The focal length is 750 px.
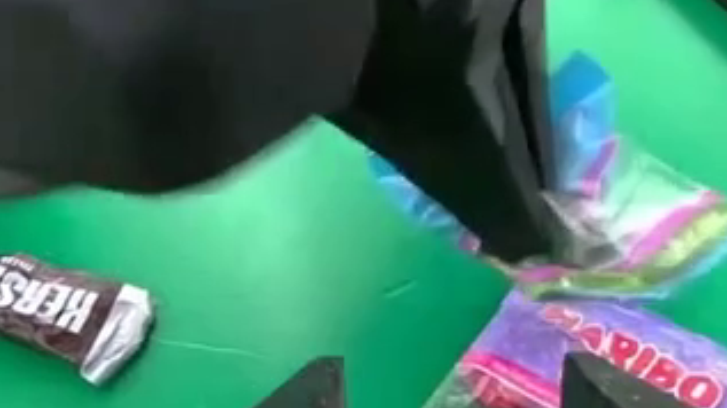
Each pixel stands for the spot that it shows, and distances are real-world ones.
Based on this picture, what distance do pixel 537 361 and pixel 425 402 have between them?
0.099 ft

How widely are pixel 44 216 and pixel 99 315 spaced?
0.058m

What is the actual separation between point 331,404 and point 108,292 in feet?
0.439

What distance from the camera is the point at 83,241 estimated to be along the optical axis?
9.04 inches

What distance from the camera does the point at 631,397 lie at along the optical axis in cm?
8.6

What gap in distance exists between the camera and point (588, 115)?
0.616 ft

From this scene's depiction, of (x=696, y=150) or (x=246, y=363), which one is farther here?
(x=696, y=150)

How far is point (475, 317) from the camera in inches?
8.03

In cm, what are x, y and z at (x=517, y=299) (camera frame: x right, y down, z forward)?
(4.2, 2.6, 20.0)

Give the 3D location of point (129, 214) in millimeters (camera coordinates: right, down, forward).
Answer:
(-74, 4, 238)

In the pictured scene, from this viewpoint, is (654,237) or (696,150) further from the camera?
(696,150)

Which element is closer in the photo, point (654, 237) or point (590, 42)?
point (654, 237)

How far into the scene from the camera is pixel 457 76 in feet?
0.473

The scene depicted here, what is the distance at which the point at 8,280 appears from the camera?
19.8cm

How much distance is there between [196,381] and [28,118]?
12.0cm

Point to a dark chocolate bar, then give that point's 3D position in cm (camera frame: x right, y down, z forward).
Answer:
(1, 299), at (-9.4, 2.5, 19.3)

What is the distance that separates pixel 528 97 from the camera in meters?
0.169

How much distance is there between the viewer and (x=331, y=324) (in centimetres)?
20.4
